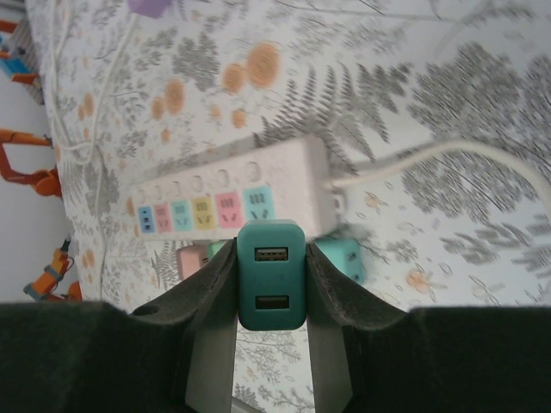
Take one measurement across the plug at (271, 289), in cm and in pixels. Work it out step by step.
True span ~ 4.1 cm
Edge pixels: (271, 219), (271, 329)
Span in the image = 329 - 219 = 110 px
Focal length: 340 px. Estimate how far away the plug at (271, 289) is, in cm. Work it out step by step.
Distance = focal length * true span / span in the image = 340 * 4.1 / 110 = 12.7 cm
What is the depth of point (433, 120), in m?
0.22
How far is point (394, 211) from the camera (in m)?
0.25
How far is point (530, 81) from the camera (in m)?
0.18
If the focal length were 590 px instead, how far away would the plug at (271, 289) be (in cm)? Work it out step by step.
Distance = focal length * true span / span in the image = 590 * 4.1 / 110 = 22.0 cm
